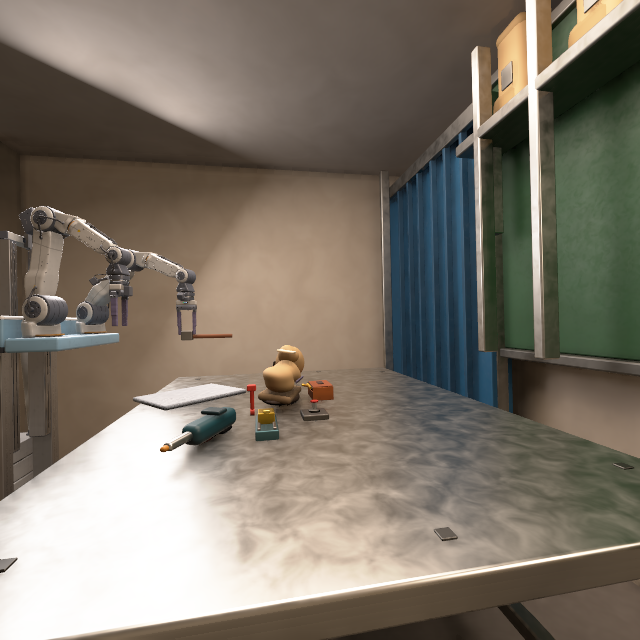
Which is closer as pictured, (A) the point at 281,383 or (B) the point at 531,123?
(A) the point at 281,383

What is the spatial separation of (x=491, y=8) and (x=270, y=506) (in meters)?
2.207

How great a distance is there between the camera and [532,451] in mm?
757

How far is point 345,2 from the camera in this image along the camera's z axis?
1.538 meters

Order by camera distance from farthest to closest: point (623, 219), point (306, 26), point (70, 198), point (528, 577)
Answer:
point (70, 198) > point (306, 26) > point (623, 219) > point (528, 577)

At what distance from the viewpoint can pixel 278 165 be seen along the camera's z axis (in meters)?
3.121

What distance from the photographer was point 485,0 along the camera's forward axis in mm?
1544

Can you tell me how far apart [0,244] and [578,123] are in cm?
235.1

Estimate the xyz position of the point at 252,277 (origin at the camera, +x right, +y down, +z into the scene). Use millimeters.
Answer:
(-623, -392, 3157)

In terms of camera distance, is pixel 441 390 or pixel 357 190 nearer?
pixel 441 390

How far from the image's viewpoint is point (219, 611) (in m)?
0.355

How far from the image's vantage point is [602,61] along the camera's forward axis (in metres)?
1.176

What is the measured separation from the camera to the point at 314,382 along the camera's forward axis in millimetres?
1374

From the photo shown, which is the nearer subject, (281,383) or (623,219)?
(281,383)

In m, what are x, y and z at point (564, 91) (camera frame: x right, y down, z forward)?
(0.950, -0.888, 1.328)

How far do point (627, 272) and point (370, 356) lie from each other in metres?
2.264

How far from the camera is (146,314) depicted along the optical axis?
2.991 metres

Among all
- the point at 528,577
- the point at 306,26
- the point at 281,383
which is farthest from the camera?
the point at 306,26

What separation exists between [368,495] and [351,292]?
2.810m

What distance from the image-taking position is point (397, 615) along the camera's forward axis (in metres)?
0.384

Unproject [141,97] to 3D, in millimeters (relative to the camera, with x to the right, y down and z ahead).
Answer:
(-1121, -1398, 2148)

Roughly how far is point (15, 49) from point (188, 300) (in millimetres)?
1663

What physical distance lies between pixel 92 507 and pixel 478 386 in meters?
1.915
